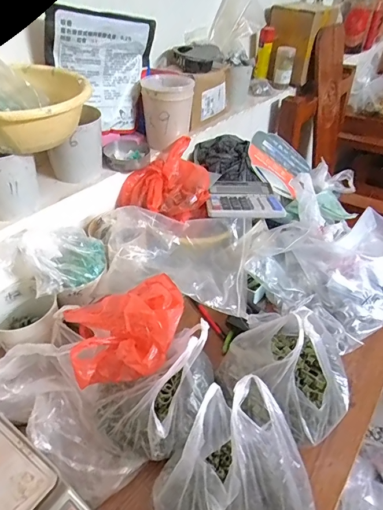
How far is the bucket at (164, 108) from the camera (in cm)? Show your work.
Endpoints: (160, 74), (160, 151)
True size ~ 17.8 cm
Apparent size = 151 - 74 = 77 px
Focal length ~ 370 px
Distance from the camera = focal length * true size / apparent size = 370 * 17.8 / 77 = 85.5 cm
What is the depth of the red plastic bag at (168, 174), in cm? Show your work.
Endpoints: (118, 195), (209, 194)
True size ~ 20.2 cm
Apparent size = sqrt((209 - 118)**2 + (195 - 194)**2) = 91 px
Distance from the camera = focal length * true size / apparent size = 370 * 20.2 / 91 = 82.1 cm
